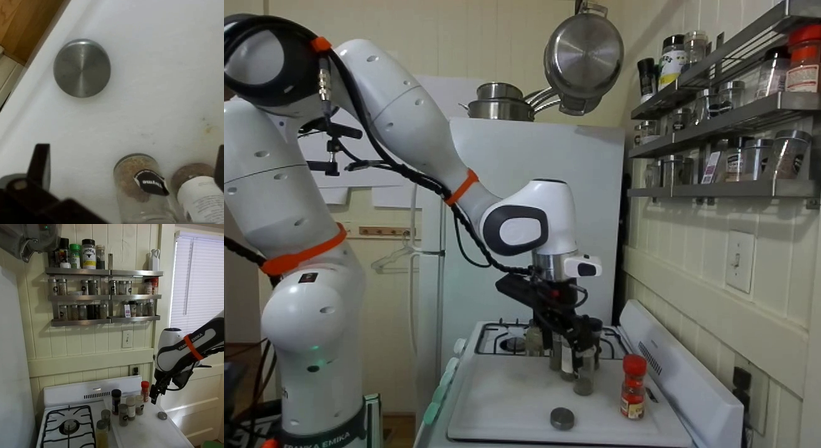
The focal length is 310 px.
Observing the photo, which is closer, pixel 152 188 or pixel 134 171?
pixel 152 188

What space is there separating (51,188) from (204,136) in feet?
0.494

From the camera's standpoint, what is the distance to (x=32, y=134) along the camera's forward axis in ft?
0.885

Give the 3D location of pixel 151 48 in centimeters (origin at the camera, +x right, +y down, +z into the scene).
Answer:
(2.9, -4.9, 24.5)

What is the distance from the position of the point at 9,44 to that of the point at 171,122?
3.365 feet

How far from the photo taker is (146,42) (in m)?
0.243

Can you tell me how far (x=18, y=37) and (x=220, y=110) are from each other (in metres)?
1.025

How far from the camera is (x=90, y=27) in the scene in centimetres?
23.5

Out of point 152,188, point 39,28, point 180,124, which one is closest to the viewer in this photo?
point 152,188

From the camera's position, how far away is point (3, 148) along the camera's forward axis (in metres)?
0.274

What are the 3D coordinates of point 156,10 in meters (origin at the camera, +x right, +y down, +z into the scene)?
(0.032, -0.074, 0.234)

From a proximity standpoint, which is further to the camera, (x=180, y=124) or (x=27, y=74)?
(x=180, y=124)

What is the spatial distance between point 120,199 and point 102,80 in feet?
0.302

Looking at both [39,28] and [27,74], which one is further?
[39,28]

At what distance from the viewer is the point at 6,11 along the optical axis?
43.45 inches

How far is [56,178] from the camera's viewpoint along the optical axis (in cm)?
29.2

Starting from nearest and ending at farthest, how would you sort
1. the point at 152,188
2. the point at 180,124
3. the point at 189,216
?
the point at 152,188 < the point at 189,216 < the point at 180,124

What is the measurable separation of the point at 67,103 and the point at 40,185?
14.7cm

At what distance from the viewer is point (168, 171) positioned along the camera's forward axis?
0.978 feet

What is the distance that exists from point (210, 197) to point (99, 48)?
0.479ft

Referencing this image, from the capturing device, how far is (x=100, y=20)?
23.4 cm

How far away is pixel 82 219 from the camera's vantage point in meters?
0.088

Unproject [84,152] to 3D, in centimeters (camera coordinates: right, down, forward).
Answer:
(-2.5, 3.7, 28.1)
